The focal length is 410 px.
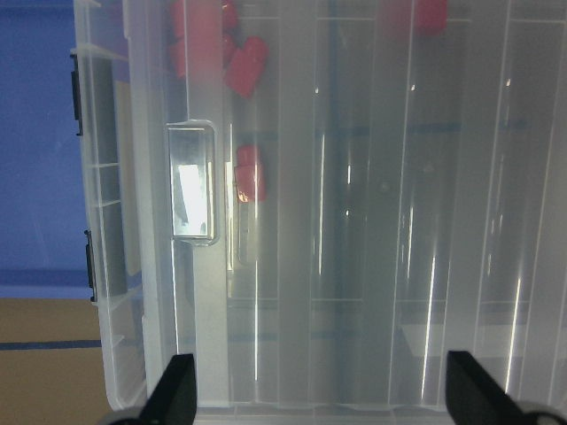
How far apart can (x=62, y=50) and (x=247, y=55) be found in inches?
10.47

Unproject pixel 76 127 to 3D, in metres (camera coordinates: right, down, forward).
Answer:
(-0.224, -0.093, 0.440)

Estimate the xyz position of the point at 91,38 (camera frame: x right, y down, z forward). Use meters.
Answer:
(-0.126, -0.114, 0.266)

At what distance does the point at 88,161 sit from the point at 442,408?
29.9 cm

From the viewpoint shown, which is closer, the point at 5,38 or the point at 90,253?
the point at 90,253

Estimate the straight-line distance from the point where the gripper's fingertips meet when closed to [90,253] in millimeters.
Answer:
203

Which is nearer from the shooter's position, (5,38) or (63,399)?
(5,38)

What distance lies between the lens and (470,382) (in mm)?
124

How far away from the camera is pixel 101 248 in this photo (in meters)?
0.288

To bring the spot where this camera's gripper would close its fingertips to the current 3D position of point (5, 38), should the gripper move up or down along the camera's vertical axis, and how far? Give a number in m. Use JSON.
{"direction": "up", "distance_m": 0.240}

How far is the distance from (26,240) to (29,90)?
0.165 m

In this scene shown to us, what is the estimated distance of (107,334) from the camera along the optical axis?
0.301 m

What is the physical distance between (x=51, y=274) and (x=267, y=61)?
0.365 meters

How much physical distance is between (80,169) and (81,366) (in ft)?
0.788

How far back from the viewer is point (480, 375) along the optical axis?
12.5 cm

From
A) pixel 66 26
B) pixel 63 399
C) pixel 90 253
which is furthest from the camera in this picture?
pixel 63 399

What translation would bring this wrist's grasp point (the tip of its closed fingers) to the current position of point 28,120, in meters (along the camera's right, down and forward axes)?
(-0.288, -0.158, 0.279)

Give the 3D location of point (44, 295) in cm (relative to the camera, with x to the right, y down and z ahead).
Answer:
(-26.8, 9.0, 45.6)

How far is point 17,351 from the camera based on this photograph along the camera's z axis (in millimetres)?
495

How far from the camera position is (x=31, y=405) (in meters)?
0.509

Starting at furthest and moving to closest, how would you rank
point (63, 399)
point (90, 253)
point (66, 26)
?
point (63, 399)
point (66, 26)
point (90, 253)

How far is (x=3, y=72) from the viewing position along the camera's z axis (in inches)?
16.90

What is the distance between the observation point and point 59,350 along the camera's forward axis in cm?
49.5

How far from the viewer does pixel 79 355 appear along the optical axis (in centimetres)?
49.6

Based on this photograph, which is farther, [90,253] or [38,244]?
[38,244]

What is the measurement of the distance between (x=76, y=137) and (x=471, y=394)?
44.7 centimetres
